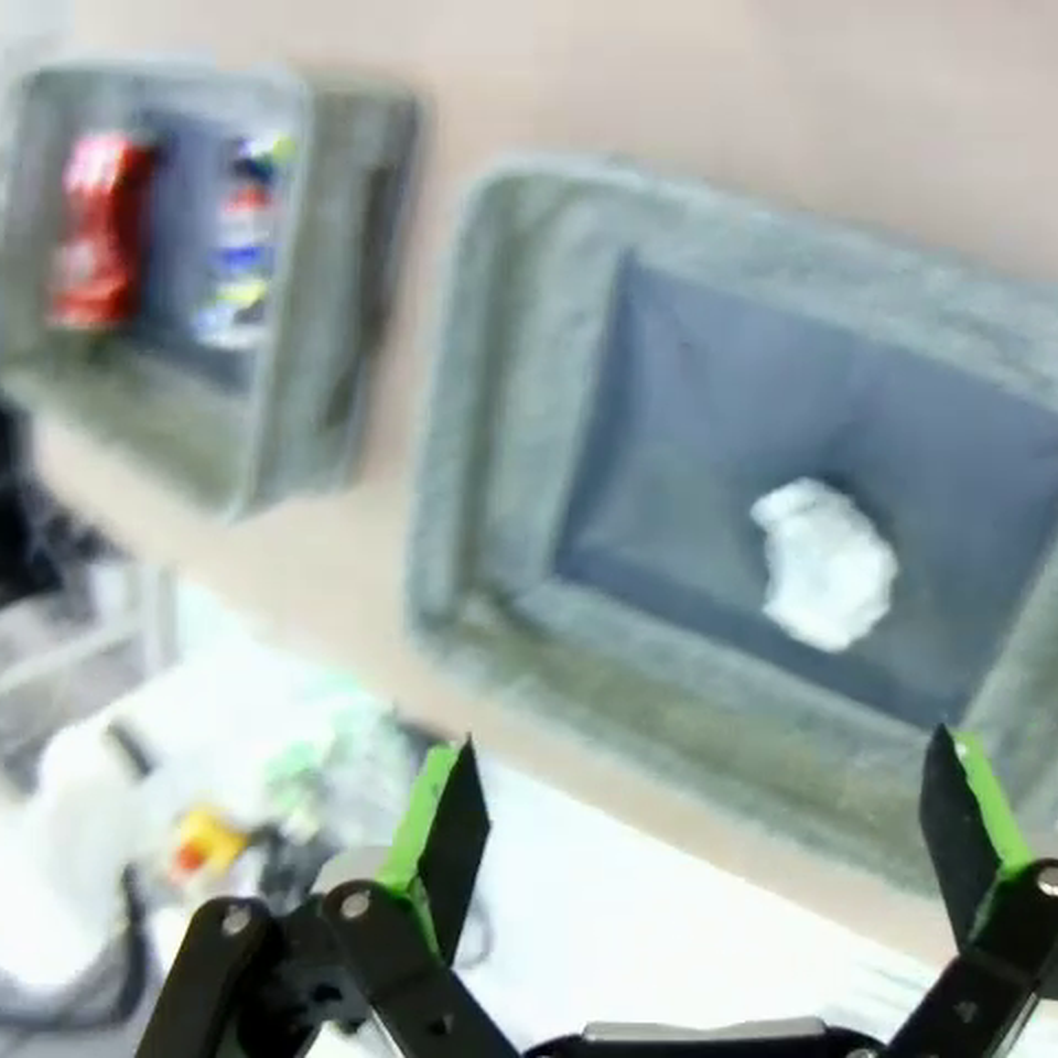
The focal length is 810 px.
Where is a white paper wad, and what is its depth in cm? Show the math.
Pixel: (827, 565)
Edge pixels: (754, 504), (875, 625)
Span in the image = √((875 - 754)² + (625 - 504)²) = 171 px
Physical span ≈ 7.3 cm
Depth = focal length × physical span / span in the image = 810 × 7.3 / 171 = 34.6 cm
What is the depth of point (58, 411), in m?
0.41
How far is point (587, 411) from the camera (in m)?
0.36
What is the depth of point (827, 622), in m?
0.33
